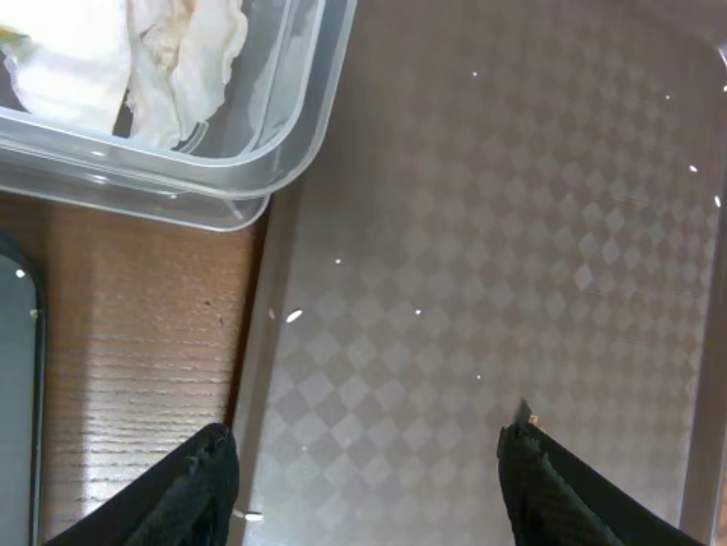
Determine whether point <547, 278> is located at a distance greater than 10 cm from the camera. Answer in JSON.

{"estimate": true}

what depth is point <367, 187> at
I need it in centimeters. Answer in JSON.

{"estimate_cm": 21.7}

Along the viewing direction, how far away is point <306, 496>? I need it in centimeters. Answer in JSON.

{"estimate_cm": 20.8}

distance camera point <28, 319>
I need it in centimeters. Answer in JSON.

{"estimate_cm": 16.7}

Distance of point <12, 340> from the lens? I need it in centimeters. Answer in JSON.

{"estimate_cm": 16.6}

How far off is point <385, 200> from whoever took this picture? I need it in centimeters. Answer in JSON.

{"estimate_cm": 22.0}

What is the Euclidean distance between point <12, 340> and point <306, 496>? I need it in centimeters. Answer in JSON.

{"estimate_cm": 12.7}

